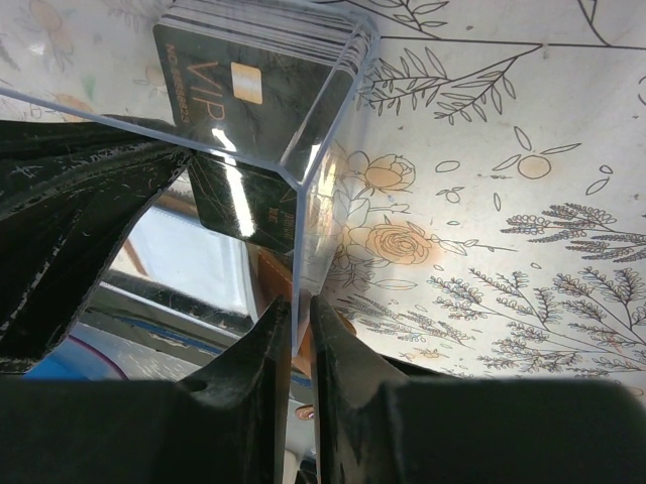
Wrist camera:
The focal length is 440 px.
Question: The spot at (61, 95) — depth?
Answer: Maybe 18 centimeters.

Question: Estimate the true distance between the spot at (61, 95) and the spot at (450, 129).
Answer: Somewhere around 16 centimeters.

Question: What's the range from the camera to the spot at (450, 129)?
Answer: The camera is 13 centimeters from the spot at (450, 129).

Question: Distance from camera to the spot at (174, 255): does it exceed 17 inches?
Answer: no

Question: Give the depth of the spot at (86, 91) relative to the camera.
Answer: Looks like 18 centimeters.

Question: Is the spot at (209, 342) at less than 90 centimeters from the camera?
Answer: yes

